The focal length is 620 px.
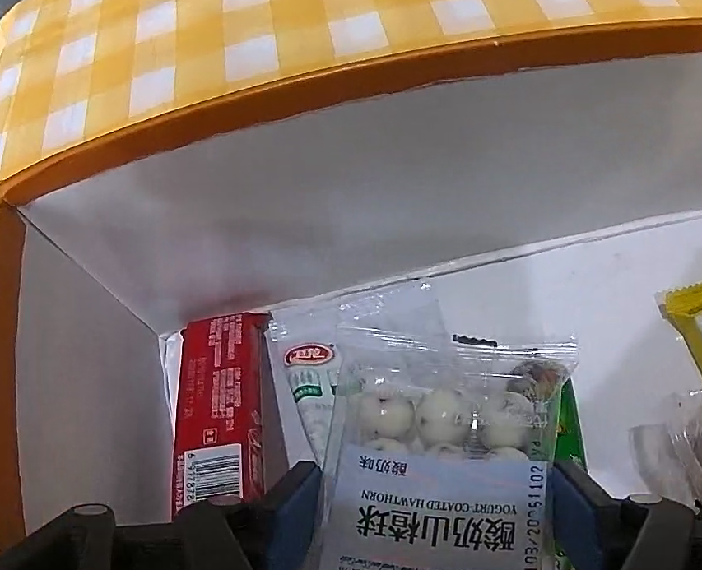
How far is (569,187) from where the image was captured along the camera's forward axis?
202mm

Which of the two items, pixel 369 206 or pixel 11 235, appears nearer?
pixel 11 235

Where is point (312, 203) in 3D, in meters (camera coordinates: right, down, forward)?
(-0.012, -0.024, 0.184)

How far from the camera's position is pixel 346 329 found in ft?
0.767

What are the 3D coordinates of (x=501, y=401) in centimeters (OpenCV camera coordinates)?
(3.7, 2.9, 14.9)

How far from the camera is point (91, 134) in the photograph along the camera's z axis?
1.003ft

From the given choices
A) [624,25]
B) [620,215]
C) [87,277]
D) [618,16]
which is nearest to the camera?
[624,25]

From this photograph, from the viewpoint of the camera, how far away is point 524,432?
144mm

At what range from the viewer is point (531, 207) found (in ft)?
0.688

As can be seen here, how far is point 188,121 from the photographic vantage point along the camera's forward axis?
0.470 ft

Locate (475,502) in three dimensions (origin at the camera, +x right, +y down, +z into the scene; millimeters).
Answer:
(29, 51, 137)

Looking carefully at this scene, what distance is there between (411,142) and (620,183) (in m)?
0.088

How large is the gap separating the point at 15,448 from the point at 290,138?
0.337 feet

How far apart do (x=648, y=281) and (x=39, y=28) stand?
0.409 metres

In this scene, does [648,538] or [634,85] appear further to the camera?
[634,85]

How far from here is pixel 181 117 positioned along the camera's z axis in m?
0.142

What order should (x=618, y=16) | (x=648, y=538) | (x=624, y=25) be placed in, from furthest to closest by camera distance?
(x=618, y=16) > (x=624, y=25) > (x=648, y=538)

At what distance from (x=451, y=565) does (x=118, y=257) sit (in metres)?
0.134

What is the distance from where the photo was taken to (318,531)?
0.139 m

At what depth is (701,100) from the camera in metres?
0.163

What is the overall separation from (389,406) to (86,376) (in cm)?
9.3

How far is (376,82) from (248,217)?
62 millimetres
